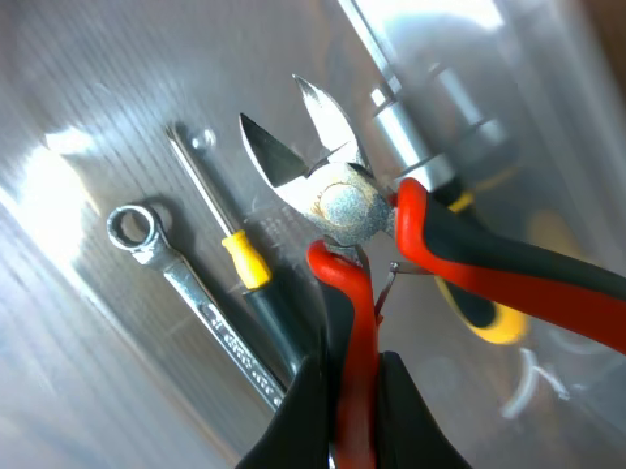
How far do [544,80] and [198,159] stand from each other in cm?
15.5

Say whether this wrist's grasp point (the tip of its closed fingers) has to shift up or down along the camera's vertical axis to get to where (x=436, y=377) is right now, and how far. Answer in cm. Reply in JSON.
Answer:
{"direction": "down", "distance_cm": 3.8}

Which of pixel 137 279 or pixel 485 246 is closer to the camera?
pixel 485 246

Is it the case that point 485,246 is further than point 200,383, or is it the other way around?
point 200,383

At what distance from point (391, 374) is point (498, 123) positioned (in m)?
0.146

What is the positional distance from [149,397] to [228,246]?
0.280 ft

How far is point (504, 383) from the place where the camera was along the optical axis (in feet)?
0.700

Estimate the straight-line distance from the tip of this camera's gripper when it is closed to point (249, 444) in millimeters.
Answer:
144

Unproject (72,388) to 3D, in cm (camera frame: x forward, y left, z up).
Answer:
(20.2, 11.0, -7.1)

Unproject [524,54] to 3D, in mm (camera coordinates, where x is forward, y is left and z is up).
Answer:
(177, -93, 79)

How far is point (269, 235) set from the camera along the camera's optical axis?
0.189m

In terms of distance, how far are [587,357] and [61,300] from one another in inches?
10.19

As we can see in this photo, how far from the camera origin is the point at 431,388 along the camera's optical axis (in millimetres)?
211

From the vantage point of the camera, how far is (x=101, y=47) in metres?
0.170

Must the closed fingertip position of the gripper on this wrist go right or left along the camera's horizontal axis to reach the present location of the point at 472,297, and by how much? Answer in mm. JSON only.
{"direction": "right", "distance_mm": 58}

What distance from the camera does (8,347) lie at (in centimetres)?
19.6

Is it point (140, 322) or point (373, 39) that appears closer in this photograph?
point (373, 39)

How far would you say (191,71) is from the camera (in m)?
0.174

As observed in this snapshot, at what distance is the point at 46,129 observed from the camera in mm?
176

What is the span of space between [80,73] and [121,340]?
0.114m

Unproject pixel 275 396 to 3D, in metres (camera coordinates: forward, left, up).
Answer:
(0.207, 0.017, -0.078)

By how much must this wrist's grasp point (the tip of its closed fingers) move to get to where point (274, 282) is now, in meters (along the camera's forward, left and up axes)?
(0.095, 0.024, 0.013)

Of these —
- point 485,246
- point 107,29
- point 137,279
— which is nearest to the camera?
point 485,246

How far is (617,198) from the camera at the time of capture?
0.194 metres

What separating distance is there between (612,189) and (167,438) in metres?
0.248

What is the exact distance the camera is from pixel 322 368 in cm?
8.5

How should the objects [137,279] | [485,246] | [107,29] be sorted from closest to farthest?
[485,246] < [107,29] < [137,279]
